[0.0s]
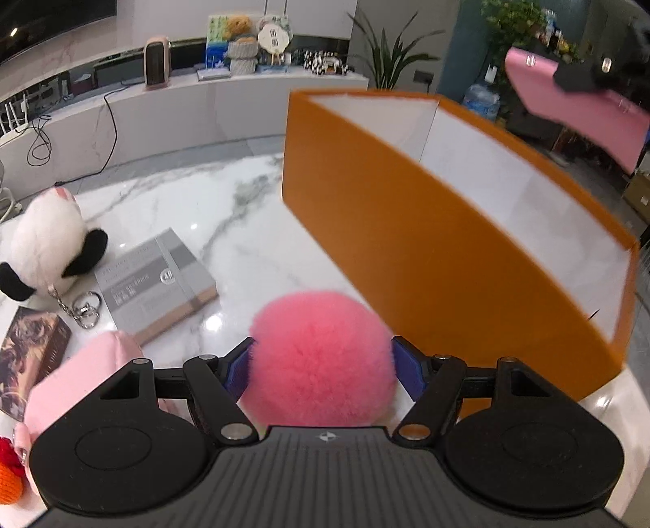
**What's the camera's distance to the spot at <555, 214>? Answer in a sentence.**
It's about 24.9 cm away.

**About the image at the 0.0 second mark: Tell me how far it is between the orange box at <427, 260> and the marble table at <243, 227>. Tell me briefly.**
17.5 cm or so.

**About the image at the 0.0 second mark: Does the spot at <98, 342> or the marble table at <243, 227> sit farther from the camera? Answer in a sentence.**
The marble table at <243, 227> is further.

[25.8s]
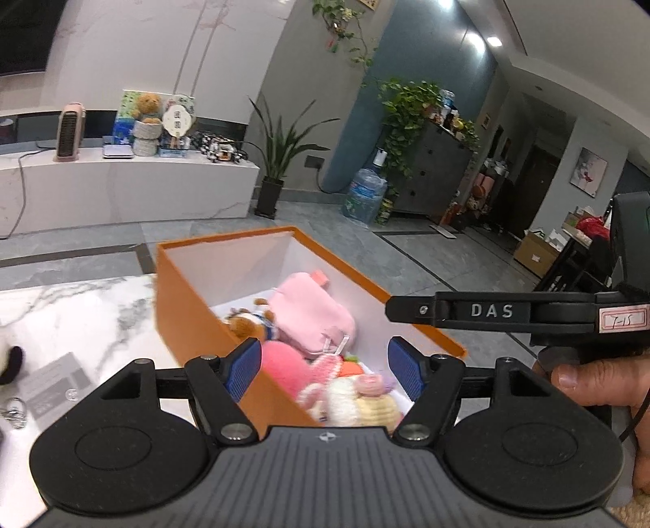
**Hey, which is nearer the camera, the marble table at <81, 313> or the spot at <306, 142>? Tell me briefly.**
The marble table at <81, 313>, I think.

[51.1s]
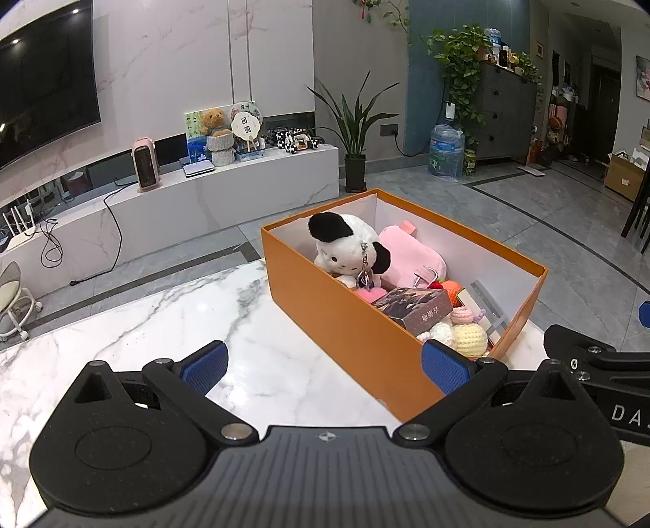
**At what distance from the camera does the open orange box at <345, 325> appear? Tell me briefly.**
29.1 cm.

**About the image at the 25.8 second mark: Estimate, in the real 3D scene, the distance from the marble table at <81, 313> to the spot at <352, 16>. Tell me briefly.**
Just about 212.2 cm.

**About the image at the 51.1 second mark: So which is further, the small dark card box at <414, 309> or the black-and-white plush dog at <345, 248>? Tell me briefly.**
the black-and-white plush dog

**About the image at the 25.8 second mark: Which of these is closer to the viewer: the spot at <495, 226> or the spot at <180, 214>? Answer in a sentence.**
The spot at <180, 214> is closer to the camera.

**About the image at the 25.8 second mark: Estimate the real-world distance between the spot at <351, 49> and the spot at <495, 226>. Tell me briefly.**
Close to 434.8 cm.

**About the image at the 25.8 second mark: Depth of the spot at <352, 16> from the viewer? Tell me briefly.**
Maybe 144.8 cm.

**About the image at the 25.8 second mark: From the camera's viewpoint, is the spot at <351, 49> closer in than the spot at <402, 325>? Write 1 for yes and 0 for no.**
0

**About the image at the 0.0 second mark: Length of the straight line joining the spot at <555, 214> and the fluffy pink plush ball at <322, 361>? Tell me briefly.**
Estimated: 29.3 cm.

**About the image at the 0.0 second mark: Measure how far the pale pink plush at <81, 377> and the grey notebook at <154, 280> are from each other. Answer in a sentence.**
They're about 10.3 cm apart.

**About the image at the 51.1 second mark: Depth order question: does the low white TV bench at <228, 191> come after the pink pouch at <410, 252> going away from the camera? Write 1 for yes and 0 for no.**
1

